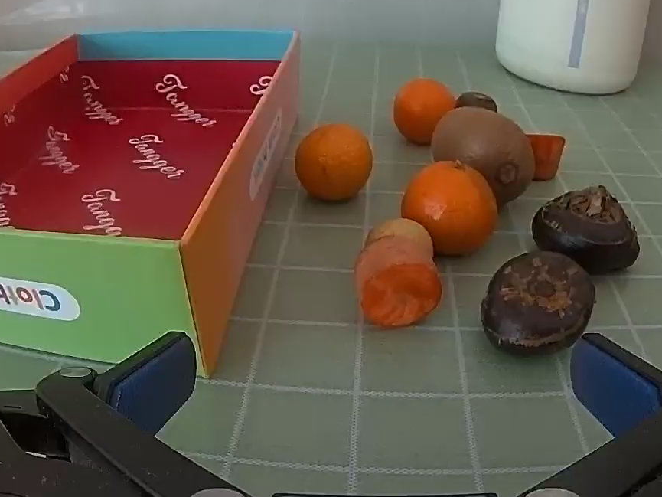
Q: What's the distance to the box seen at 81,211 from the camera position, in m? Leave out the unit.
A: 0.259
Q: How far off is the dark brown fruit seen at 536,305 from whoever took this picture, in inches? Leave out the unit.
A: 7.6
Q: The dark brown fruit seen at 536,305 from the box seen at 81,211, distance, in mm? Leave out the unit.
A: 218
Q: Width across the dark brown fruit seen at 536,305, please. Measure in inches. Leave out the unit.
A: 1.5
